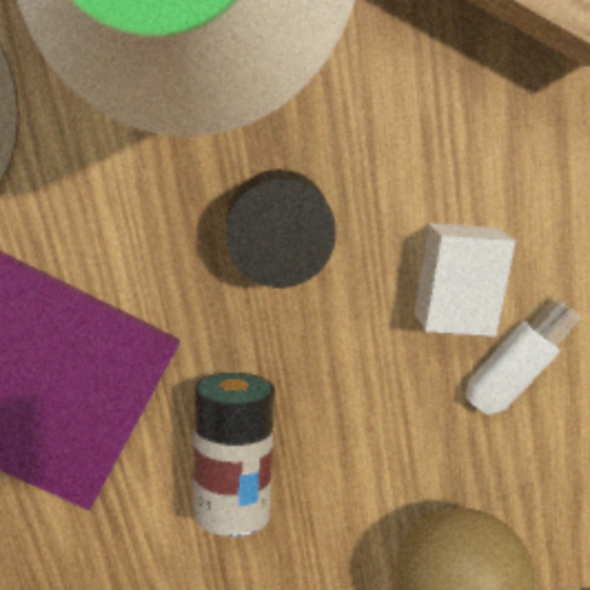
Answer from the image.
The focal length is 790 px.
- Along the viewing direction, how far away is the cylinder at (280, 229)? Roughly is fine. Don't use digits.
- Two hundred ninety-two millimetres
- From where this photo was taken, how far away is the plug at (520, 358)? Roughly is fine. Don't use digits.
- Three hundred twenty-six millimetres
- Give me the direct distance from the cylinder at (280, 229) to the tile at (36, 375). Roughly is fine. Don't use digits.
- One hundred twenty-two millimetres
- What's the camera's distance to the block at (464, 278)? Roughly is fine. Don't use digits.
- Three hundred four millimetres
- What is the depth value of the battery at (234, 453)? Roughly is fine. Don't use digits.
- Three hundred eight millimetres
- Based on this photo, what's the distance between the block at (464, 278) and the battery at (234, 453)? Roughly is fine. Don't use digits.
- One hundred eleven millimetres
